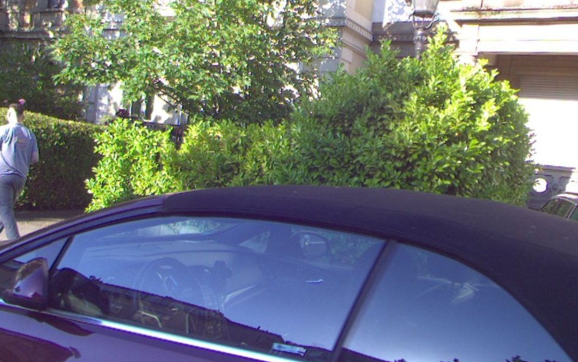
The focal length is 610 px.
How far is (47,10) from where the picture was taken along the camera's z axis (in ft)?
71.5

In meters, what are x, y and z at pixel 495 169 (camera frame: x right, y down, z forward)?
(2.62, -0.14, 7.72)

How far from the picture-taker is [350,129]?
274 inches

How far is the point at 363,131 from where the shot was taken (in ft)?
21.8

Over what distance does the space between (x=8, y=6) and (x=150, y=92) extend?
16.8 meters

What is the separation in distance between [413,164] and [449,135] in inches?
18.9

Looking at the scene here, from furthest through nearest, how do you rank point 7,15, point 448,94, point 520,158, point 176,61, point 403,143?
point 7,15 > point 176,61 > point 520,158 > point 448,94 > point 403,143

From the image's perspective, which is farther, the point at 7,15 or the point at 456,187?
the point at 7,15

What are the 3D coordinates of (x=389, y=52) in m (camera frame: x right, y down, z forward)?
(1.12, -1.37, 6.75)

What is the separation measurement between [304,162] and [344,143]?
52cm

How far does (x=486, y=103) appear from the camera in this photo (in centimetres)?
736

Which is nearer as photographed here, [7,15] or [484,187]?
[484,187]

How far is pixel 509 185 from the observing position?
852 centimetres

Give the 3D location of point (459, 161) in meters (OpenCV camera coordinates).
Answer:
(1.84, -0.20, 6.57)

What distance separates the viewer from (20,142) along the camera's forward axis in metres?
7.31

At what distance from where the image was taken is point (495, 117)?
6.94 m

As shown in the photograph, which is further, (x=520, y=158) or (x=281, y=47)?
(x=281, y=47)

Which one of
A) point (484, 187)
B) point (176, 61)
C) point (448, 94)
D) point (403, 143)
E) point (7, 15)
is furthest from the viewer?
point (7, 15)

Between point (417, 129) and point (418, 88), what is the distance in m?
0.92

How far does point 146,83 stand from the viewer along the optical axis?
8.62 metres

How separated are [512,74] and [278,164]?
815 centimetres

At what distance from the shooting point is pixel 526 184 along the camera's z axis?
8665 mm

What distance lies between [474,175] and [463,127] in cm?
54
